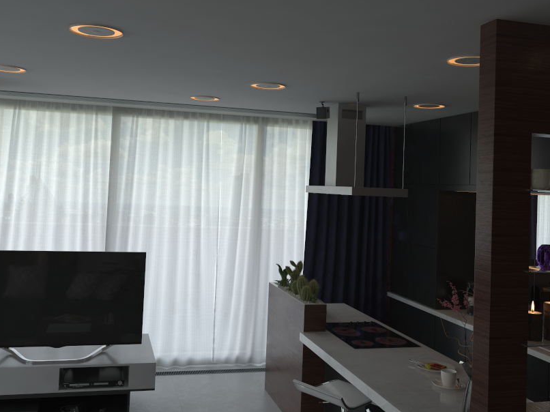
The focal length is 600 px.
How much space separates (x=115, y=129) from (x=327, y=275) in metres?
2.66

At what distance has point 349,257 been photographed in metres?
6.56

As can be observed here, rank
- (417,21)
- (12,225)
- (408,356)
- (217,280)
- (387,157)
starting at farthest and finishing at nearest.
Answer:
(387,157), (217,280), (12,225), (408,356), (417,21)

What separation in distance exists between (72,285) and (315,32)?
9.43ft

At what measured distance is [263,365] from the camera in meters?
6.33

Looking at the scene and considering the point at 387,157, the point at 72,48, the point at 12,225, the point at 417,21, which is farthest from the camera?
the point at 387,157

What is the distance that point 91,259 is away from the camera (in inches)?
181

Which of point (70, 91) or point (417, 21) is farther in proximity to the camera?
point (70, 91)

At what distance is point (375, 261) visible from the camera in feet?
21.9

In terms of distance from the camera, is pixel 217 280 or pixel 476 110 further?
pixel 217 280

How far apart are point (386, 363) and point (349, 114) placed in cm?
222

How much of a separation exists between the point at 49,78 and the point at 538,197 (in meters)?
4.00

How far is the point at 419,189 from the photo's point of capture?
6020 mm

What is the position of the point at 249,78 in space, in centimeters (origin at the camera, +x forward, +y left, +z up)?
(395, 17, 85)

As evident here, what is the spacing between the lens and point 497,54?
2.40 m

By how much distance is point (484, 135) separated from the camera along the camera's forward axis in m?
2.46

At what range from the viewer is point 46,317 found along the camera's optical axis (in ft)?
14.8

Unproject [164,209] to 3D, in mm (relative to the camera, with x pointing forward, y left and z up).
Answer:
(6032, 1109, -35)

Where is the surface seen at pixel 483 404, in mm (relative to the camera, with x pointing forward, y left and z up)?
(2463, -822, -778)

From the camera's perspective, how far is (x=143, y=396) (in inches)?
208

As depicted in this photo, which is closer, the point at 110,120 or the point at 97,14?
the point at 97,14

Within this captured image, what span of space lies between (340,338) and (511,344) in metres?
2.08

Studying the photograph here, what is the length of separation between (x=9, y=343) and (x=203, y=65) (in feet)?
8.31
